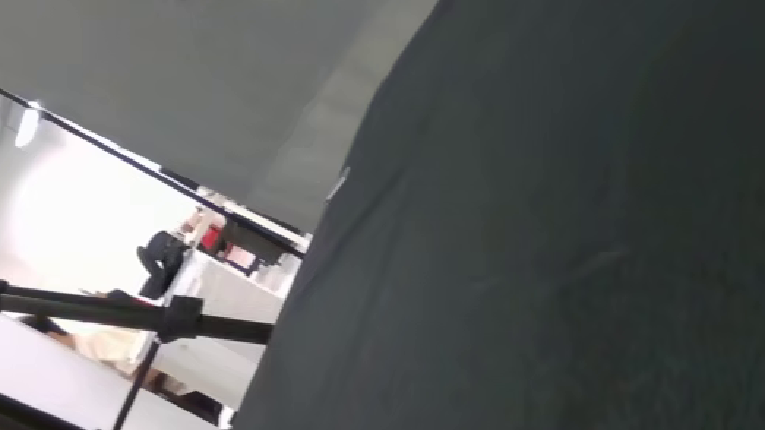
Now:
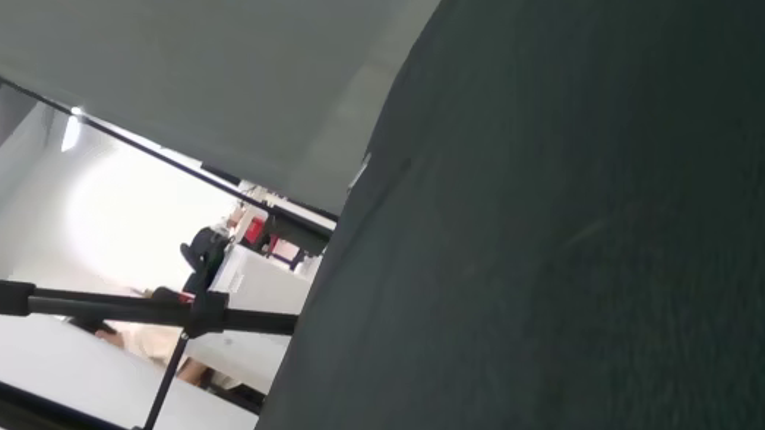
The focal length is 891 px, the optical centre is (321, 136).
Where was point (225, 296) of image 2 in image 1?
[200, 301]
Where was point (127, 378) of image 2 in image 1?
[83, 380]
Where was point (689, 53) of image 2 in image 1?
[707, 94]
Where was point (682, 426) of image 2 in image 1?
out of view
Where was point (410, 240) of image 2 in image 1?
[401, 255]
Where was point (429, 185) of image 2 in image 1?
[421, 201]
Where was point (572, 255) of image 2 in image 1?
[588, 279]
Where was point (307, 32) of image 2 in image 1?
[281, 41]
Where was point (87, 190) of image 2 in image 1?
[41, 187]
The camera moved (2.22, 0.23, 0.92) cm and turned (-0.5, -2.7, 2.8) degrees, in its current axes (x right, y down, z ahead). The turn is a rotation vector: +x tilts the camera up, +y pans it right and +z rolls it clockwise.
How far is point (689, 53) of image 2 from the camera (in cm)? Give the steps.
Same point in image 1: (707, 94)
Lens distortion: small
Without the rotation = (707, 94) rotated by (0.5, 2.7, -2.8) degrees = (755, 65)
Shift in x = 755 - 689 = 66 px
Pixels from centre = 755 - 321 = 434 px
Depth = (focal length · move right - pixels from centre · move ahead) / shift = (891 · 2.22 - 434 · 0.92) / 66 = (1978.02 - 399.28) / 66 = 1578.74 / 66 = 23.9 cm
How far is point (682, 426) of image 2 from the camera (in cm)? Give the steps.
Same point in image 1: out of view, so can't triangulate
Estimated depth ≈ 16.2 cm
